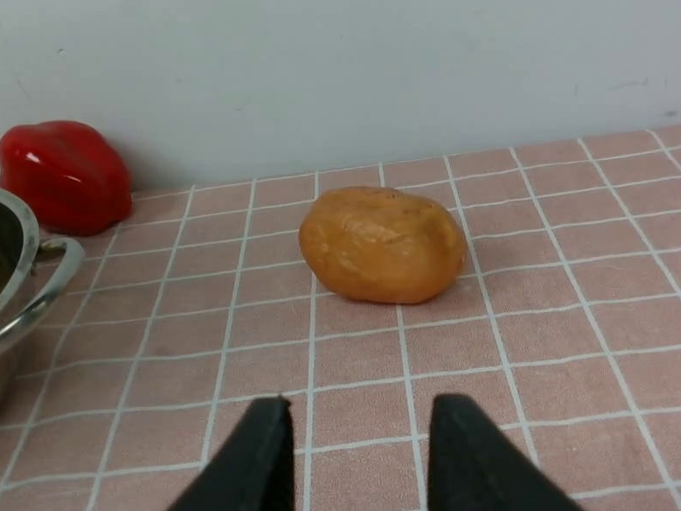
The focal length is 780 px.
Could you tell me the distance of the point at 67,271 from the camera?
336 millimetres

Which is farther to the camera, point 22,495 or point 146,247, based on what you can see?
point 146,247

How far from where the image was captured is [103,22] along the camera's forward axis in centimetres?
47.9

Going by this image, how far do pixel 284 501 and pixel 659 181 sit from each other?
405mm

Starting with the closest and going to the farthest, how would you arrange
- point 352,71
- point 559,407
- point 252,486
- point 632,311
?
1. point 252,486
2. point 559,407
3. point 632,311
4. point 352,71

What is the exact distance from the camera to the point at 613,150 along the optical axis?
0.484m

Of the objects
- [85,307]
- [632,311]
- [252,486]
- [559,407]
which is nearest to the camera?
[252,486]

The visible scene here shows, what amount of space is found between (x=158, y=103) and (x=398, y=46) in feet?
0.528

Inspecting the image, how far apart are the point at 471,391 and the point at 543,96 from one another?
9.61 inches

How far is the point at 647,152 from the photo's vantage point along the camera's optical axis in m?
0.477

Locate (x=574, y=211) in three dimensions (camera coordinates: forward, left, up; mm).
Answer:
(435, -128, 24)

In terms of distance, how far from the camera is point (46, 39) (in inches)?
19.13

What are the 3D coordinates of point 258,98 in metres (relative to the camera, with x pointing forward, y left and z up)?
(0.508, 0.053, 0.103)

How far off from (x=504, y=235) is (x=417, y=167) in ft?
0.326

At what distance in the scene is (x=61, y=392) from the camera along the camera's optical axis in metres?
0.373

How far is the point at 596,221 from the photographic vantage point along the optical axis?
424 mm

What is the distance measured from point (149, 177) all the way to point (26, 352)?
0.180m

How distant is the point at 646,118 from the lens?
0.509 metres

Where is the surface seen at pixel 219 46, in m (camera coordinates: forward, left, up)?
(0.486, 0.076, 0.131)

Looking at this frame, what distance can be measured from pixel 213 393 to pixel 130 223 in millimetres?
188

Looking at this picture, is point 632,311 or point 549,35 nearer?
point 632,311

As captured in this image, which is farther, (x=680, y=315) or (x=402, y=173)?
(x=402, y=173)

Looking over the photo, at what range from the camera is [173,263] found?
0.455 metres
